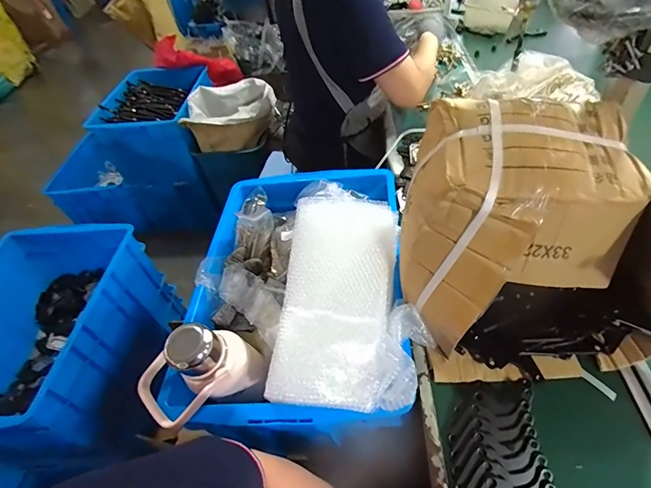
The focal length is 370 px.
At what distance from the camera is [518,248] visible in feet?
1.29

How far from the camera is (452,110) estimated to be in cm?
43.3

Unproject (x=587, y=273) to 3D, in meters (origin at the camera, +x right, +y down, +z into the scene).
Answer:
(0.313, 0.035, 0.411)

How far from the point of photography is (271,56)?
256.9 cm

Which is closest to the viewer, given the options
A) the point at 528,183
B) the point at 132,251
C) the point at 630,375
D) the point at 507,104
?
the point at 528,183

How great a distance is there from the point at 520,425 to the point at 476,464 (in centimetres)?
7.9

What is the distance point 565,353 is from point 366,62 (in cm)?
76.7

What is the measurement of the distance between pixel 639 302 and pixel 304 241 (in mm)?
461

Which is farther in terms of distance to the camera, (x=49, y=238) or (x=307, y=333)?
(x=49, y=238)

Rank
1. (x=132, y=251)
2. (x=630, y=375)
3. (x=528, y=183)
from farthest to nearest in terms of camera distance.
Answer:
(x=132, y=251) → (x=630, y=375) → (x=528, y=183)

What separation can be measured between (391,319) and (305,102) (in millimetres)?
725

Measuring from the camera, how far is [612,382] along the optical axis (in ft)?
1.58

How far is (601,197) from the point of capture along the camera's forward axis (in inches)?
14.53

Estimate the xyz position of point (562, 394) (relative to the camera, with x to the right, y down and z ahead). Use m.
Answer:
(0.332, 0.211, 0.477)

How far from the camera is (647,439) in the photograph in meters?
0.43

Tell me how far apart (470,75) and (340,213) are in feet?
2.83

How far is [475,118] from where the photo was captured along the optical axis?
41.9 centimetres

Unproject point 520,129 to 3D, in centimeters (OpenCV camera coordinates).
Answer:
(22.2, -12.9, 40.3)

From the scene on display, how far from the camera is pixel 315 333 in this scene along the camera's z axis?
525 mm

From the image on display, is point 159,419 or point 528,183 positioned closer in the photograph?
point 528,183

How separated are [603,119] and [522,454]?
0.42 m

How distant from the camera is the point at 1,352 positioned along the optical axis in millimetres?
1093
